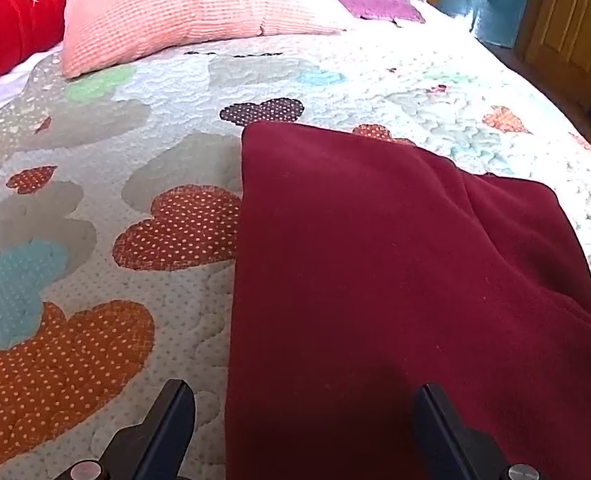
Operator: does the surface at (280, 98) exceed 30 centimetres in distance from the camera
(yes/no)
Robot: Yes.
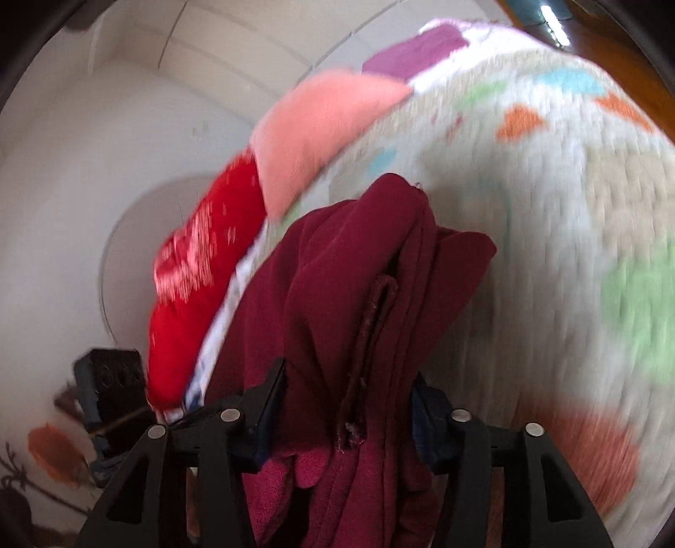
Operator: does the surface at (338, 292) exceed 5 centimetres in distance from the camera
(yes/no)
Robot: Yes.
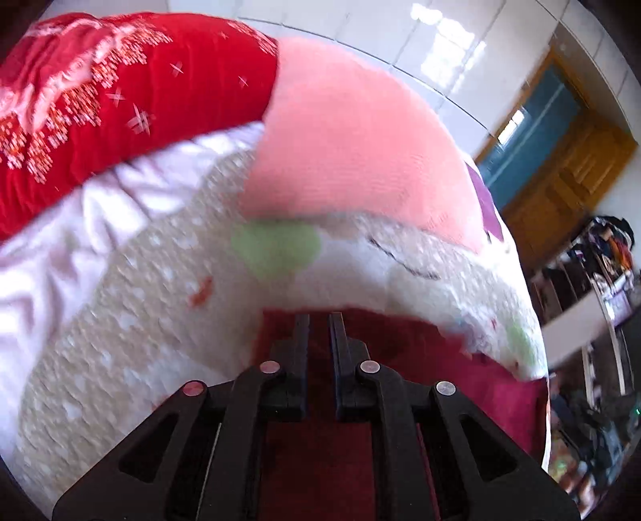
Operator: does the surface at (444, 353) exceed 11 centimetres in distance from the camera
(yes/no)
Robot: Yes.
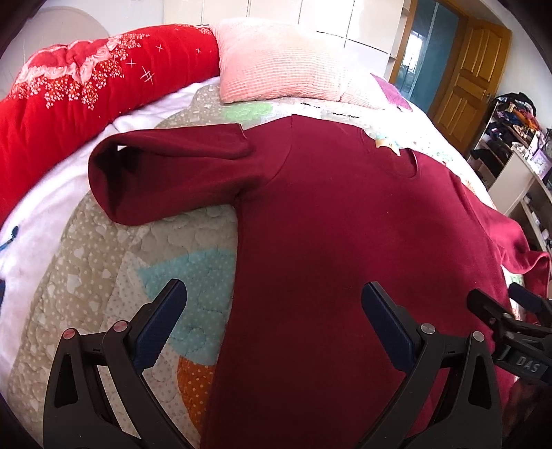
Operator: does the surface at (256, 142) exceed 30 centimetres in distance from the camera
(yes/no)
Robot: No.
